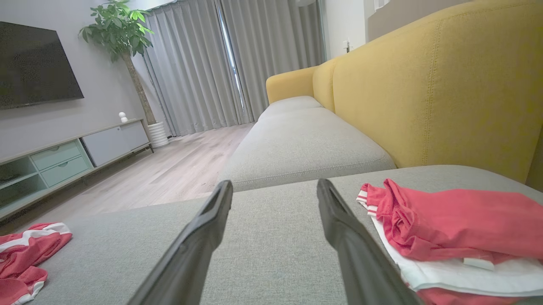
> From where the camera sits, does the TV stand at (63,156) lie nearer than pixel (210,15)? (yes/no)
Yes.
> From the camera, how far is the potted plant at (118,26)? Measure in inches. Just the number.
100.2
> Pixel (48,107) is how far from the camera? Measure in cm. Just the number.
197.3
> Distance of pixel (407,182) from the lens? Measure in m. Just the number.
0.374
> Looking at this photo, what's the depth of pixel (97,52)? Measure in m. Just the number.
2.587
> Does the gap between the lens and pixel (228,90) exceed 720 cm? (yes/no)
No.
